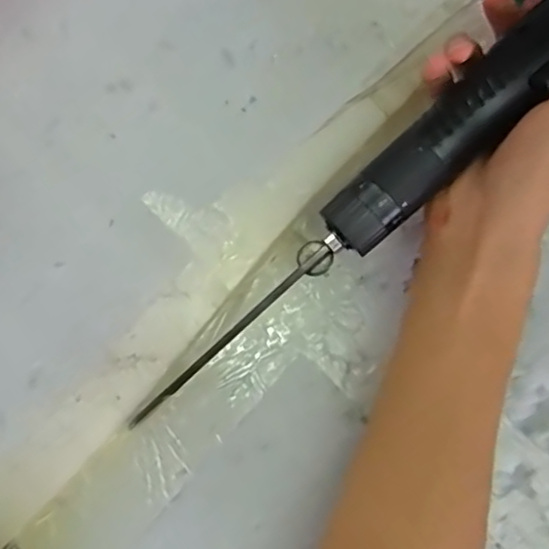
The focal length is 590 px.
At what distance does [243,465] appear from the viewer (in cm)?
33.6

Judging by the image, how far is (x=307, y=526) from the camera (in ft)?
1.098

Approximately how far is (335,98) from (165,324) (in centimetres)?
16.8

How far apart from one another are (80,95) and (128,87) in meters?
0.030

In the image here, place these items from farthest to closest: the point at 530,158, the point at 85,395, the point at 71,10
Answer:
the point at 71,10 > the point at 85,395 > the point at 530,158

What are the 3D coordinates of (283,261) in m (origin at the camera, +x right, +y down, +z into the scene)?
(0.005, -0.008, 0.346)

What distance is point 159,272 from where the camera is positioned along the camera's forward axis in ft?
1.089

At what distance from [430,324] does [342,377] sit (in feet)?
0.229

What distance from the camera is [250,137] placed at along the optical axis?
0.350 m

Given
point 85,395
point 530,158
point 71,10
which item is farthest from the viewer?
point 71,10

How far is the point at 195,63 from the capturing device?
0.359 m

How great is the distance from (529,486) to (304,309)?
154mm

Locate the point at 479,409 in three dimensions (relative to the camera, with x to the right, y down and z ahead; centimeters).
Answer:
(9.2, 6.0, 28.3)

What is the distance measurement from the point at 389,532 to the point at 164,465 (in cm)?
12.3

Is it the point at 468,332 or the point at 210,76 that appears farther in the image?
the point at 210,76

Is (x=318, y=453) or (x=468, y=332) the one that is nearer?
(x=468, y=332)

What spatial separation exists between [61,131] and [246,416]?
0.202 m

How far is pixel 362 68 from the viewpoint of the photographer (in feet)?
1.179

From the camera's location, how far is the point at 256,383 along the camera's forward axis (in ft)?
1.110

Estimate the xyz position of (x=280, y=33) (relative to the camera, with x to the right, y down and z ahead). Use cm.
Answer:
(0.4, -15.5, 36.5)

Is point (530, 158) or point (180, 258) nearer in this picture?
point (530, 158)

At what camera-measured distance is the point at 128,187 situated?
34.1 cm

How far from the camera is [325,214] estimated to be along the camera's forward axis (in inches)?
12.53
